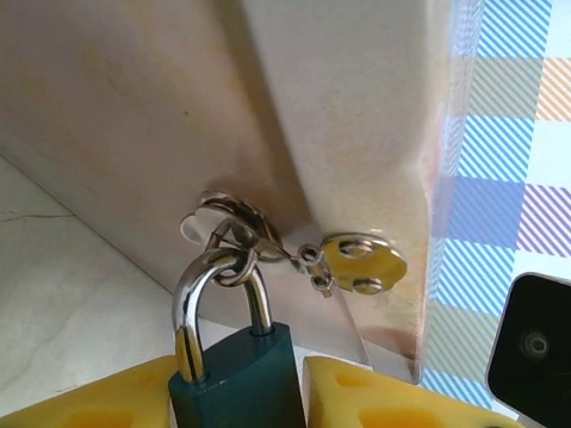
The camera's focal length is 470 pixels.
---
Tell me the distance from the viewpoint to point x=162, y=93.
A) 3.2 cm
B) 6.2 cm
B

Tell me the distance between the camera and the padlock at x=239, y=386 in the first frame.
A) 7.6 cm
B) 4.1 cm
A

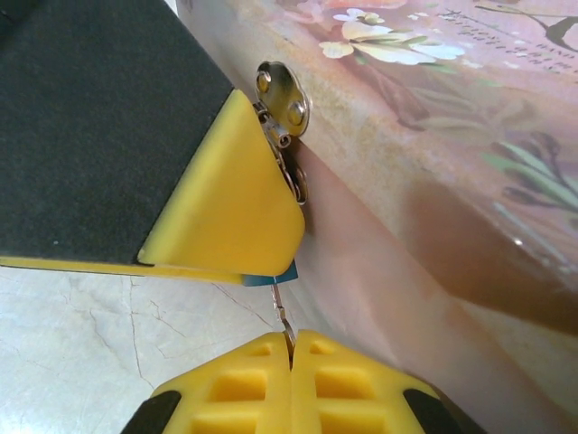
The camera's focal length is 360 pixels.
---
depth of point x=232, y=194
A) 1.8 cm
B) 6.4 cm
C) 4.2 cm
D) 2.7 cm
B

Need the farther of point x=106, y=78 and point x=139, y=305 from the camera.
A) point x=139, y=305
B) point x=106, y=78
A

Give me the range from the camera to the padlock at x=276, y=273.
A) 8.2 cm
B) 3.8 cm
A

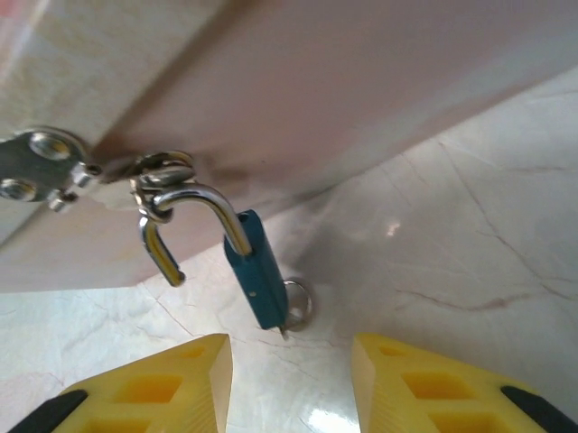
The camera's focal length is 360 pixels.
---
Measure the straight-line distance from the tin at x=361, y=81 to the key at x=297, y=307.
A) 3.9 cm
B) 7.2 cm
B

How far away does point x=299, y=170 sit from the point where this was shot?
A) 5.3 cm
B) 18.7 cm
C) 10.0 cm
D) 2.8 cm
C

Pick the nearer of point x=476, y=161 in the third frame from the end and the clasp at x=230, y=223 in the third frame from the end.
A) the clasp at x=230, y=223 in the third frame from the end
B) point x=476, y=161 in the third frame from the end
A

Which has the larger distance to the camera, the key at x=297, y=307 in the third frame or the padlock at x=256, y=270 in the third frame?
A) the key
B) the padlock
A

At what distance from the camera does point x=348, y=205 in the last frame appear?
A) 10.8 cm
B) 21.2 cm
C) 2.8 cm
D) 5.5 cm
A

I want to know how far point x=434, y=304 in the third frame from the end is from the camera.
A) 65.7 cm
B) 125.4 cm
A

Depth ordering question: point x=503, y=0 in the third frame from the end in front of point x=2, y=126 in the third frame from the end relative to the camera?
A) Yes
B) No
B

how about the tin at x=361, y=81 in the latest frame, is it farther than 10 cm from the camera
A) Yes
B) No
B

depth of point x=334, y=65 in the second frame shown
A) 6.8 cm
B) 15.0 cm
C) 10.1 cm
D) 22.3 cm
A

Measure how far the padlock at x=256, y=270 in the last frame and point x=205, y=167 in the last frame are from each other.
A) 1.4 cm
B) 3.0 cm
B

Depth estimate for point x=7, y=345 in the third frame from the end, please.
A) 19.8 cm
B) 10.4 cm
B

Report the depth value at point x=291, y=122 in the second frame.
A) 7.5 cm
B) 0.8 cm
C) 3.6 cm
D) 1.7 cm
A

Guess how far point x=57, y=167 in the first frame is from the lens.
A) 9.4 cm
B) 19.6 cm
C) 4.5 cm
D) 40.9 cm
A

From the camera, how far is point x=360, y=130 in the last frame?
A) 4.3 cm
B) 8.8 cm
B

